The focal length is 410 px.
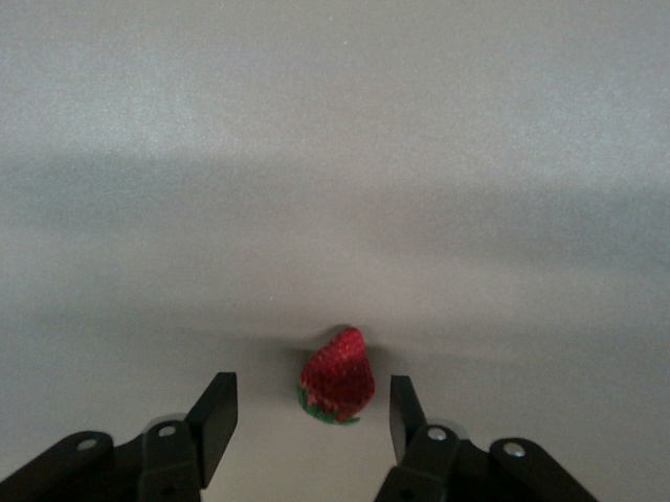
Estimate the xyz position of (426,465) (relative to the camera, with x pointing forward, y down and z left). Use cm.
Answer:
(9.6, 5.0, -2.1)

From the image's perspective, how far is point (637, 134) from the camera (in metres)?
0.151

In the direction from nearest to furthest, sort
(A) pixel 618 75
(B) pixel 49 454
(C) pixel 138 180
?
(B) pixel 49 454
(A) pixel 618 75
(C) pixel 138 180

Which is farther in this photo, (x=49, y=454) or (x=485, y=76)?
(x=485, y=76)

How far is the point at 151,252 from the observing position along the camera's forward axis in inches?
6.94

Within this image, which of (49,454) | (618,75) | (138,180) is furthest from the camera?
(138,180)

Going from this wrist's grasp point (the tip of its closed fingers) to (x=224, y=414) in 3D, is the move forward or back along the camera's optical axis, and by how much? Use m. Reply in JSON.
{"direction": "back", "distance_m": 0.022}

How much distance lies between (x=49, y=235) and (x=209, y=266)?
74 millimetres

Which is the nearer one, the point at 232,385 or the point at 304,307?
the point at 232,385

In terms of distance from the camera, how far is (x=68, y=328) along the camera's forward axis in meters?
0.187

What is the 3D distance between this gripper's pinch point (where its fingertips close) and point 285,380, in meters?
0.025

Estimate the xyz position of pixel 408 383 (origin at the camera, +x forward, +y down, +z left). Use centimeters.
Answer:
(14.9, 4.7, -2.6)

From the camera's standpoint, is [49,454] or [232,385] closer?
[49,454]

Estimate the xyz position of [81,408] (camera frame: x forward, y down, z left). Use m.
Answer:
(0.196, 0.074, 0.125)

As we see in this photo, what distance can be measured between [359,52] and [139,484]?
151 millimetres

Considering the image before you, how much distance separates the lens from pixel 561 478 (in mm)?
94

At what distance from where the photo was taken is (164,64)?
159mm

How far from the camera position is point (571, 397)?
17.5 centimetres

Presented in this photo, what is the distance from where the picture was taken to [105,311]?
18.4 cm

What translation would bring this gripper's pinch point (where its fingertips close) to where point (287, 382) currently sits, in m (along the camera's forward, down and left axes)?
(0.020, -0.005, 0.013)

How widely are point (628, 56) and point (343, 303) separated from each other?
14.2cm

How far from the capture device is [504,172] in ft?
0.518

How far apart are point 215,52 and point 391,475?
15.7cm

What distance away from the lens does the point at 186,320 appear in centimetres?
18.2

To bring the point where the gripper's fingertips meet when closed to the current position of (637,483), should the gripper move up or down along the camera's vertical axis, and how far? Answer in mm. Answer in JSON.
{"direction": "down", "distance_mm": 40}

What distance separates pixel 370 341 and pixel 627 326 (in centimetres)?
10.7

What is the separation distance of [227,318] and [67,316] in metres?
0.076
